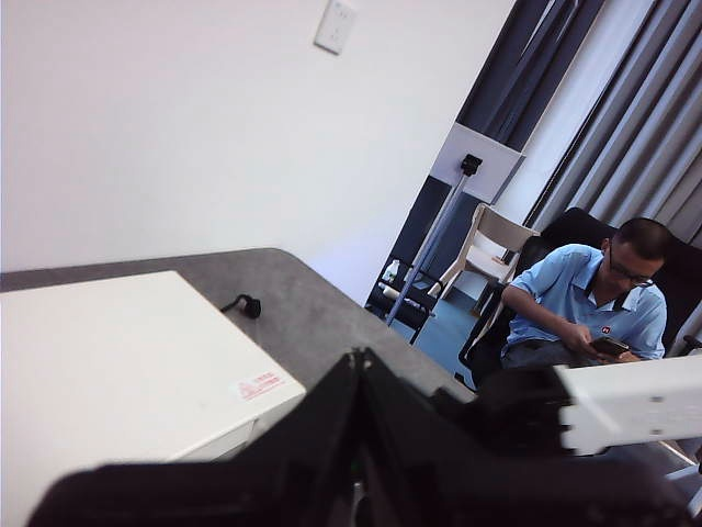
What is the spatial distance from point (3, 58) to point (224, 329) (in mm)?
437

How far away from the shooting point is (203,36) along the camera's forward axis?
766 mm

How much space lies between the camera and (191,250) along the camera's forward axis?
3.370 ft

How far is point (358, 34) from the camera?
3.340ft

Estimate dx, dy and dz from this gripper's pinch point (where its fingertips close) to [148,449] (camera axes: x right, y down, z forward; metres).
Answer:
(-0.139, 0.092, 0.204)

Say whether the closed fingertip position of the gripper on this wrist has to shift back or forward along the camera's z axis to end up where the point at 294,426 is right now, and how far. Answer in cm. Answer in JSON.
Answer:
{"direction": "back", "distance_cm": 3.4}

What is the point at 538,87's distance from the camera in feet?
9.719

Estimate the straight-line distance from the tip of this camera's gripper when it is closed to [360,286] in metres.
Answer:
1.663

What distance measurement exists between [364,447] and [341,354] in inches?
32.58

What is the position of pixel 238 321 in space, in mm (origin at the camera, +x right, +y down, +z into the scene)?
(-214, 101, 880)

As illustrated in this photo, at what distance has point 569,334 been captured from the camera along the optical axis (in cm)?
155.5

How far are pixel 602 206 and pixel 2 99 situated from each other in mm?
3002

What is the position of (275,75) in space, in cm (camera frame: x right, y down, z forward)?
(-15.4, -34.8, 92.0)

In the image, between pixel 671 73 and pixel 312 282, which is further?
pixel 671 73

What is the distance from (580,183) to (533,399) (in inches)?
119.21

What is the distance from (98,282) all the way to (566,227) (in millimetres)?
2041

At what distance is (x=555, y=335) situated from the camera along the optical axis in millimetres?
1634

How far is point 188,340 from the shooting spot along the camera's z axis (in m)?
0.442

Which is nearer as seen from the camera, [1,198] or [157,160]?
[1,198]

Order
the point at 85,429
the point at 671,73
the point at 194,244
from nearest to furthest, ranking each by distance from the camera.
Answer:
the point at 85,429 < the point at 194,244 < the point at 671,73

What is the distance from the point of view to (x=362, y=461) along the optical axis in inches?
4.58

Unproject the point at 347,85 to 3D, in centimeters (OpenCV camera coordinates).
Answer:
(-2.7, -39.1, 108.9)

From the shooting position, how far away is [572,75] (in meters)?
2.905

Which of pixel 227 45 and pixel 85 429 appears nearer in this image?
pixel 85 429

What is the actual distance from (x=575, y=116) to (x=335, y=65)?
237.3cm

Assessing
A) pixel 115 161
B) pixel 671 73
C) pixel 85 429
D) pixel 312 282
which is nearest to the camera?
pixel 85 429

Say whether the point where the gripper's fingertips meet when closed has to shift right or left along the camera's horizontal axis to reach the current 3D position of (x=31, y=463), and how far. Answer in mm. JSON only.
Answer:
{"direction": "left", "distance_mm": 190}
